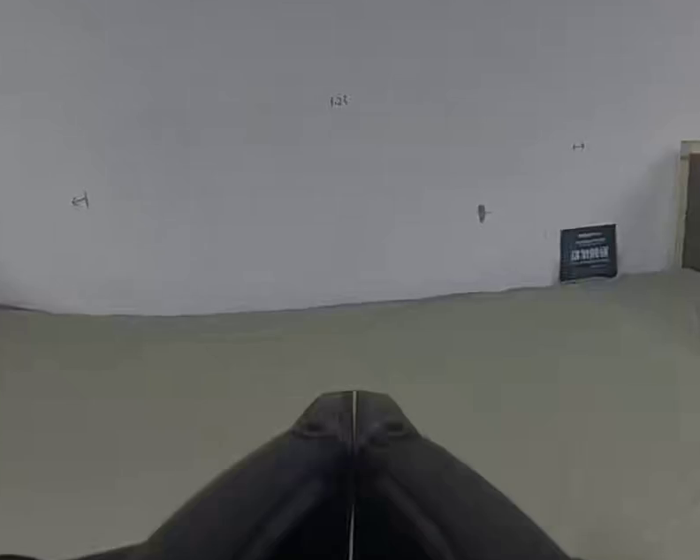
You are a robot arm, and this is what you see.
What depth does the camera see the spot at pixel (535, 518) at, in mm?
506 mm
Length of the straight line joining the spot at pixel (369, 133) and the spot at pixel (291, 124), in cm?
18.0 cm
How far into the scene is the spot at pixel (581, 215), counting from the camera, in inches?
48.1 in
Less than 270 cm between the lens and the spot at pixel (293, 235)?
yes
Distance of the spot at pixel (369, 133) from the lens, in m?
1.110 m
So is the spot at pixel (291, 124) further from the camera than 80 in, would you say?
no
